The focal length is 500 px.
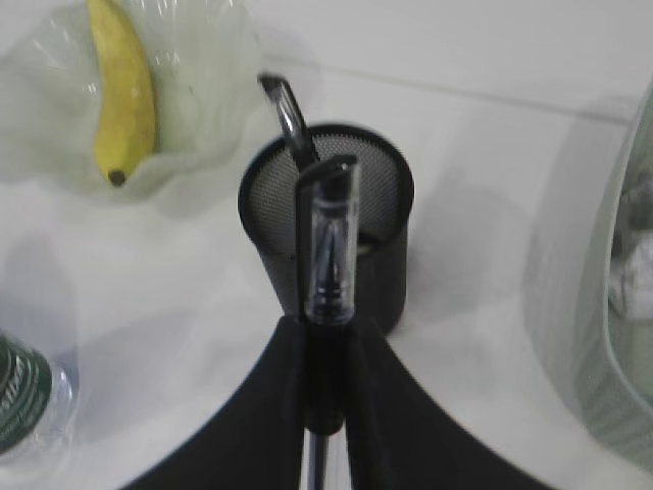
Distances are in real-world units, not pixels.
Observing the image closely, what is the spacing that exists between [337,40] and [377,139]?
0.24 m

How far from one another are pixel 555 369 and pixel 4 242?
0.39 m

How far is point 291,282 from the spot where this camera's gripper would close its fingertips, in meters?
0.12

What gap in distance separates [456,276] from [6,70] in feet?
1.24

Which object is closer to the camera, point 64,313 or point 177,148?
point 64,313

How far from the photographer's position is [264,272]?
337mm

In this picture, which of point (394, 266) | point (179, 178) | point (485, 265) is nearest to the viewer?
point (394, 266)

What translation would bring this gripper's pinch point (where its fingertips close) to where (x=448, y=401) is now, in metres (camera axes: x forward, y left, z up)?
(0.157, -0.067, -0.072)

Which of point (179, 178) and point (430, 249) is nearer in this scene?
point (430, 249)

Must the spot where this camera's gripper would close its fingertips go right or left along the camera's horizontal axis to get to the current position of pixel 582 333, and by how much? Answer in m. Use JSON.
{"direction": "right", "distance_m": 0.126}

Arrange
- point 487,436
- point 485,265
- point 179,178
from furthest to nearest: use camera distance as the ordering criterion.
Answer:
point 179,178 → point 485,265 → point 487,436

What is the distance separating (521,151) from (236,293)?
0.23m

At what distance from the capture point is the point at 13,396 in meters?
0.25

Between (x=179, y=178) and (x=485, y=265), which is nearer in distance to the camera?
(x=485, y=265)

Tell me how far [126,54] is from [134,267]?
0.18 meters

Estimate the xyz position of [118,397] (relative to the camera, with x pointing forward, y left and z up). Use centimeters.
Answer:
(30.5, 12.7, -10.4)

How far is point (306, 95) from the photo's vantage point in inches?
16.60

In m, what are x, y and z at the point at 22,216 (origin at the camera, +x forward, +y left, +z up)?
(0.392, 0.237, 0.007)

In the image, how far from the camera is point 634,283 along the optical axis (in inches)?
11.00

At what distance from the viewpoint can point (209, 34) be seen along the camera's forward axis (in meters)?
0.42

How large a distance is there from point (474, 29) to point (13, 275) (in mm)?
414

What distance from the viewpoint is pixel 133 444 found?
28.9 centimetres

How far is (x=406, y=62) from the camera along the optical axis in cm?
42.5

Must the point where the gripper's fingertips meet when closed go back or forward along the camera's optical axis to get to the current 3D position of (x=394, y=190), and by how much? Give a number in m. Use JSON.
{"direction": "forward", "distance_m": 0.133}

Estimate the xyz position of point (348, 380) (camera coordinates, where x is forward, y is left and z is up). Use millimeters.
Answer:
(103, -4, -32)

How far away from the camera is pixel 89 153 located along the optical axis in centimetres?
41.1

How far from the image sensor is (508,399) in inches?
10.82
